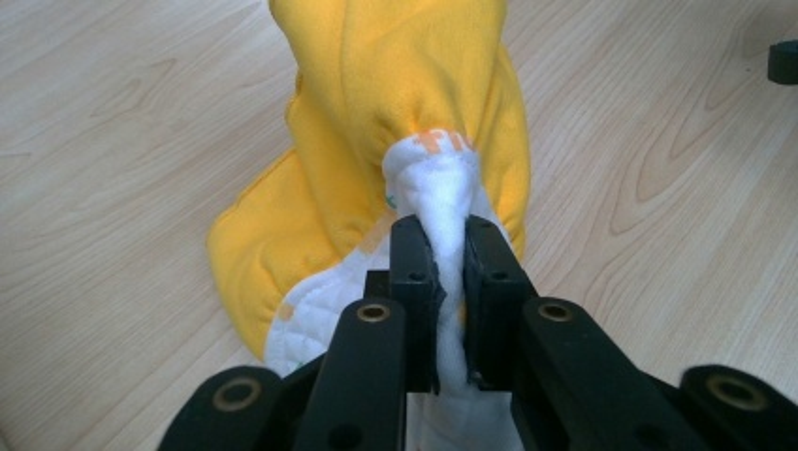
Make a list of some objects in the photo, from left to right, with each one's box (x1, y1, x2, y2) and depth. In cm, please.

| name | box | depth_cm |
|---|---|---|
| black plastic part | [160, 366, 288, 451] | 6.6 |
| black plastic part | [294, 299, 407, 451] | 6.5 |
| black plastic part | [390, 216, 446, 393] | 9.4 |
| black plastic part | [463, 216, 536, 391] | 9.3 |
| black plastic part | [516, 299, 708, 451] | 6.3 |
| black plastic part | [679, 365, 798, 451] | 6.5 |

